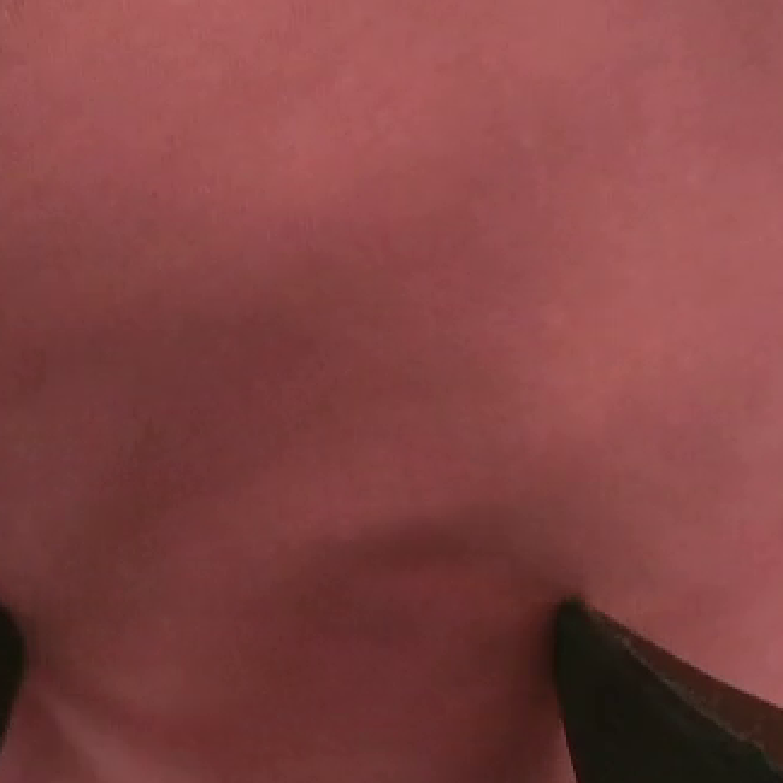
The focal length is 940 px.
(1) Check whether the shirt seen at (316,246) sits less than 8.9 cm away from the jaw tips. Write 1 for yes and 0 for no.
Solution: 1
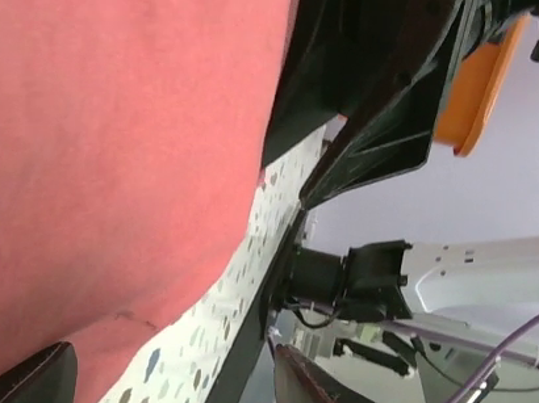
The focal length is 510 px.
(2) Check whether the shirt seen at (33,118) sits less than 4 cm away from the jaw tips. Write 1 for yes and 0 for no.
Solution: 0
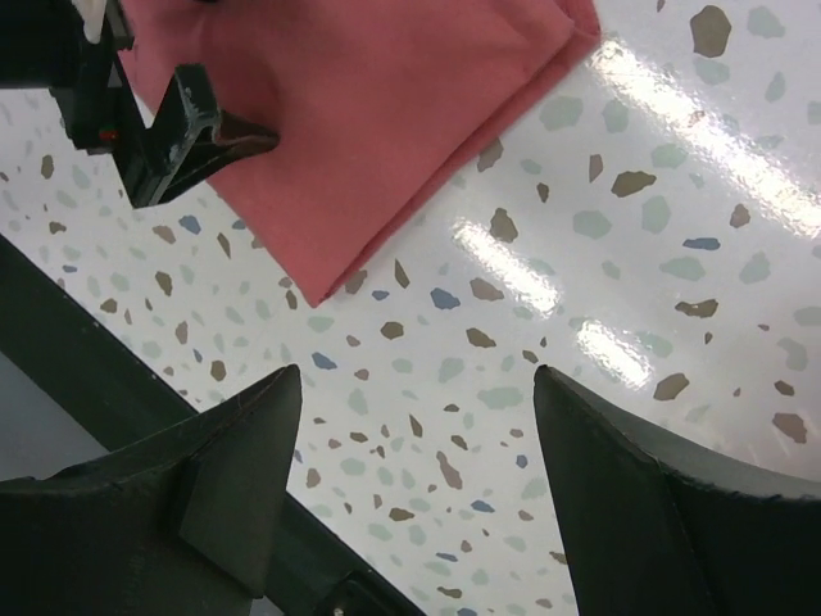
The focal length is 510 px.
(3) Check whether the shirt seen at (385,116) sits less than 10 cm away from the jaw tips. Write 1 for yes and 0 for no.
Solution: 0
